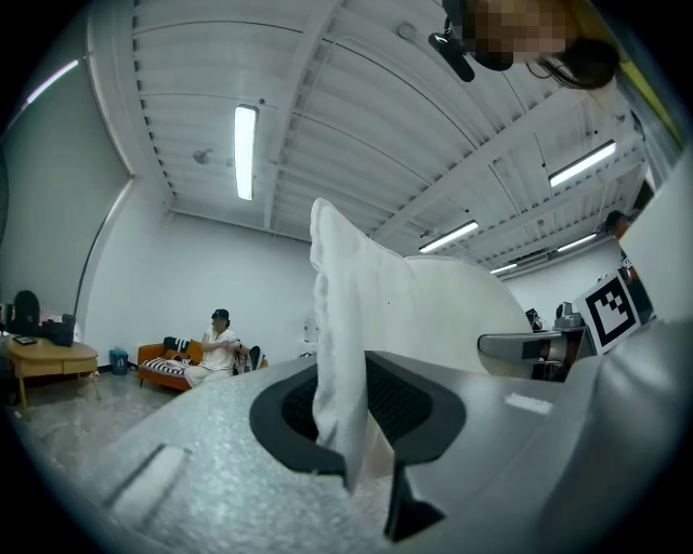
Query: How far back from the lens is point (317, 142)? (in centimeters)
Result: 144.3 cm
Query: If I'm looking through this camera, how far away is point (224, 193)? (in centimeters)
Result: 204.7 cm
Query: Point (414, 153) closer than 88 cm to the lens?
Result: no
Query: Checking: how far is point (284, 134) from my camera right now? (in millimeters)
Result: 1226 mm
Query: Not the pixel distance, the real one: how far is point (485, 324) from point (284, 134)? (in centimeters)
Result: 191.8 cm
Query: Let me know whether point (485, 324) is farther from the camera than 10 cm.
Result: yes
